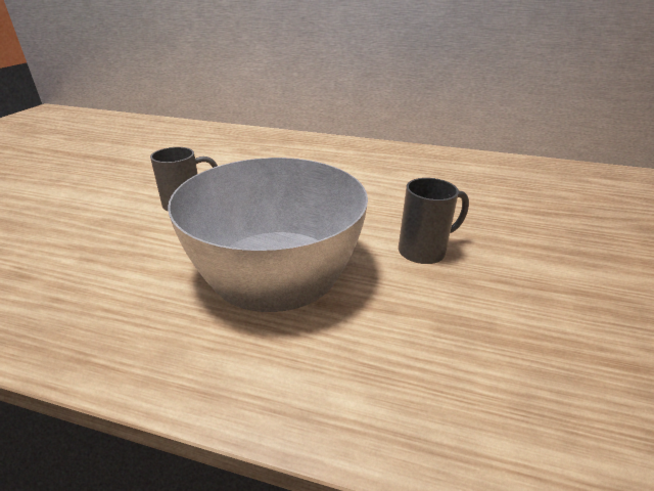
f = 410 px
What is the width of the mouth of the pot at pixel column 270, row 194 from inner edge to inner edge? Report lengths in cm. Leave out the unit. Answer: 23.5
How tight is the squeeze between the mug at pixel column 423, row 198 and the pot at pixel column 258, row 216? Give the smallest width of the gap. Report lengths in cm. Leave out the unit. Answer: 6.4
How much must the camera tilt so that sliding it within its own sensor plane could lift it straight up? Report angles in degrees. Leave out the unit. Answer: 34
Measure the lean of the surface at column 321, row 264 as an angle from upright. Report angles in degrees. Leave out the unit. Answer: 12
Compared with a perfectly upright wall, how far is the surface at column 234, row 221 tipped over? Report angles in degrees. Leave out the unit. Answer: 21
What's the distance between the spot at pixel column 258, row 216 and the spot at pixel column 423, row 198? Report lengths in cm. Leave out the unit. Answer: 25.0
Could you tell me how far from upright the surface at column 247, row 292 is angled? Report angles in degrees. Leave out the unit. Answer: 19
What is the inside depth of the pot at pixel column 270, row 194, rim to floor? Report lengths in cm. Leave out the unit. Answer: 10.9
